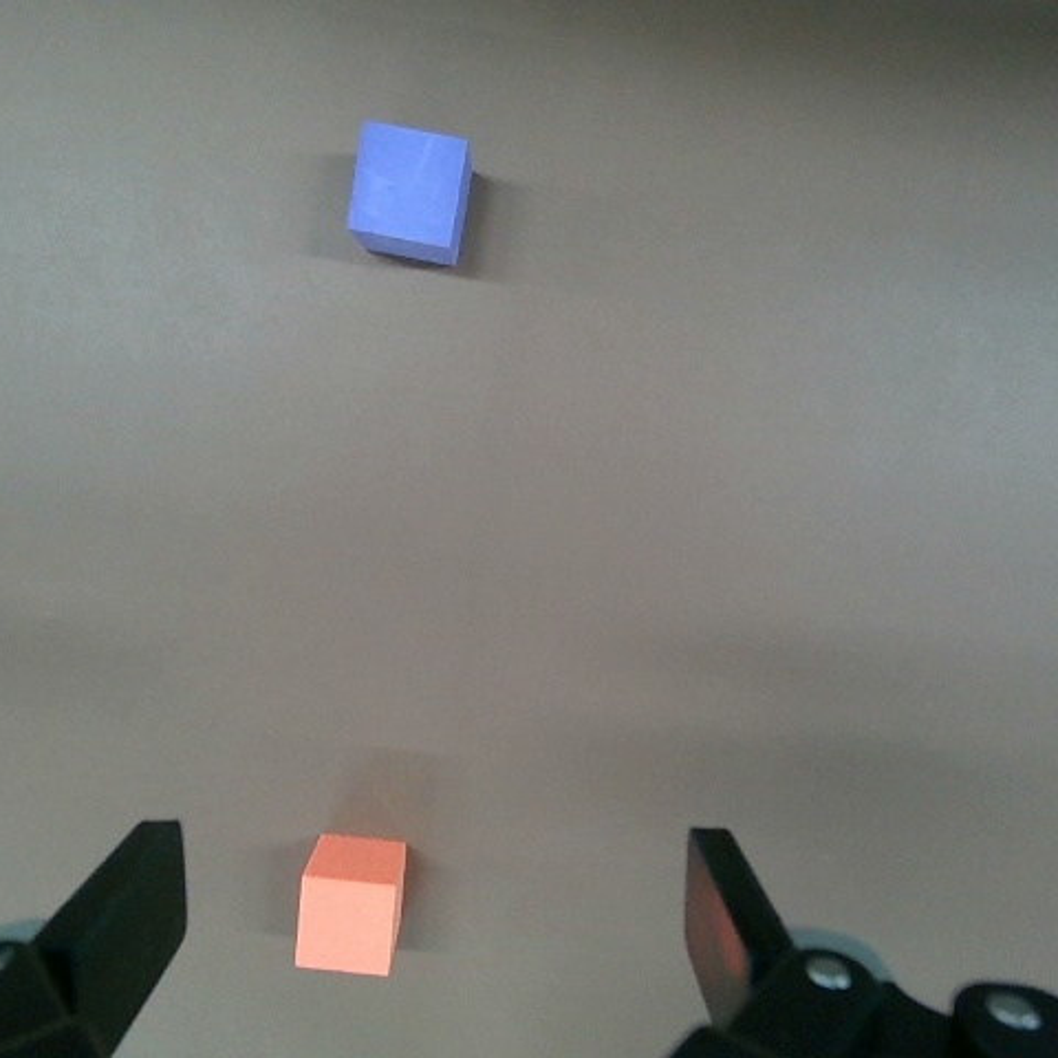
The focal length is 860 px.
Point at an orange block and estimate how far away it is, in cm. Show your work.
Location: (353, 880)
Edge pixels: (300, 899), (400, 910)
Apparent size = √((400 - 300)² + (910 - 899)²) = 101 px
True size ≈ 6.4 cm
Distance from the camera = focal length · true size / apparent size = 860 · 6.4 / 101 = 54.5 cm
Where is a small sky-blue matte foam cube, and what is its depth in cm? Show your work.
Location: (413, 177)
Edge pixels: (354, 183), (465, 203)
Apparent size = √((465 - 354)² + (203 - 183)²) = 113 px
True size ≈ 6.2 cm
Distance from the camera = focal length · true size / apparent size = 860 · 6.2 / 113 = 47.2 cm
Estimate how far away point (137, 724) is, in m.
0.584
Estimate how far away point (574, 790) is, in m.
0.590
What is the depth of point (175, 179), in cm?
53.5
